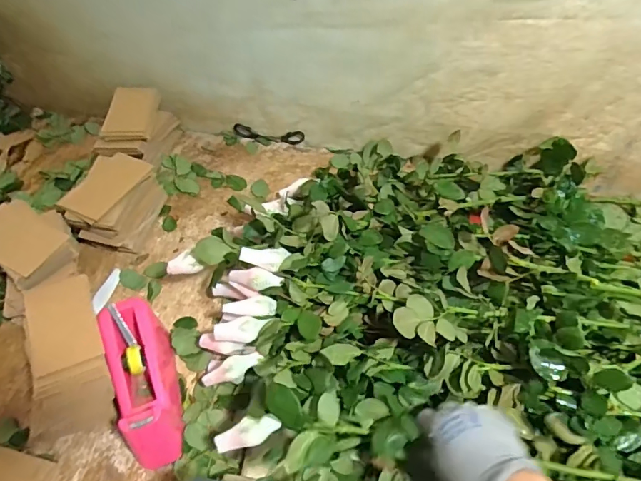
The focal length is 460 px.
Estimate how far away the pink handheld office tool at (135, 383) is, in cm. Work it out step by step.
Edges: (128, 297), (160, 468)
Real span across the line of sight: about 23.1 cm
Span in the image = sqrt((160 - 128)^2 + (468 - 297)^2) = 174 px
Depth = focal length * real span / span in the image = 460 * 23.1 / 174 = 61.1 cm
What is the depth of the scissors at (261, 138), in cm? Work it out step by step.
Edges: (233, 131), (304, 140)
Real span across the line of sight: about 15.4 cm
Span in the image = sqrt((304 - 233)^2 + (140 - 131)^2) = 72 px
Depth = focal length * real span / span in the image = 460 * 15.4 / 72 = 98.4 cm
